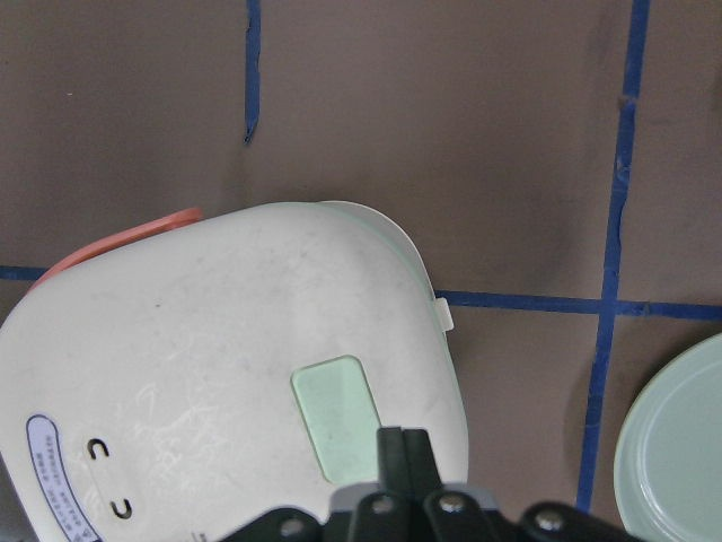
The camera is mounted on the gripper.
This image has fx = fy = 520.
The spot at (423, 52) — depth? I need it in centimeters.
33.5 centimeters
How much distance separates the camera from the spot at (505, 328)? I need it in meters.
0.358 meters
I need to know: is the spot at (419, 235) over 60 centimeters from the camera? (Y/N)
N
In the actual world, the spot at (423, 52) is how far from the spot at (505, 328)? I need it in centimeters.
19.0 centimeters
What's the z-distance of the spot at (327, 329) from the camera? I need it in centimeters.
18.0 centimeters
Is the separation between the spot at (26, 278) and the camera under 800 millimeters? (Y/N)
Y
